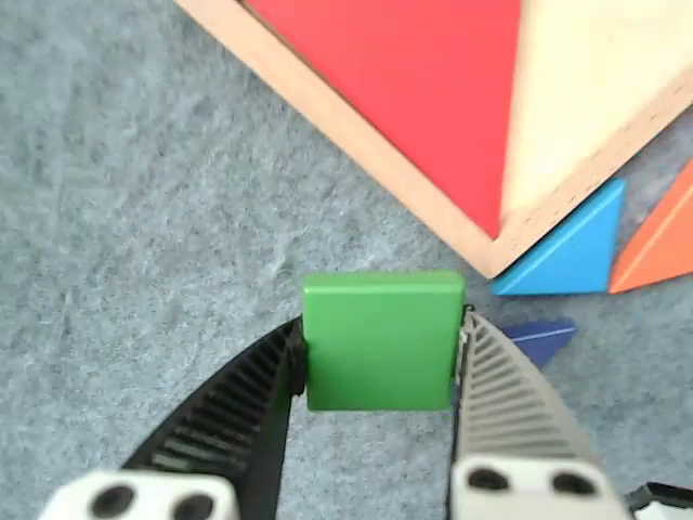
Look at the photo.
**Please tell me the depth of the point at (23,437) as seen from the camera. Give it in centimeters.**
19.6 centimeters

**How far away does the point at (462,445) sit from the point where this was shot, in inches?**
3.2 inches

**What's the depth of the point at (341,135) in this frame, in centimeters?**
13.3 centimeters

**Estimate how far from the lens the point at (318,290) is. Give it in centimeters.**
11.6 centimeters

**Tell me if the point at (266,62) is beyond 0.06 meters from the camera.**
yes

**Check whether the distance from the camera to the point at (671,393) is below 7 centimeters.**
no

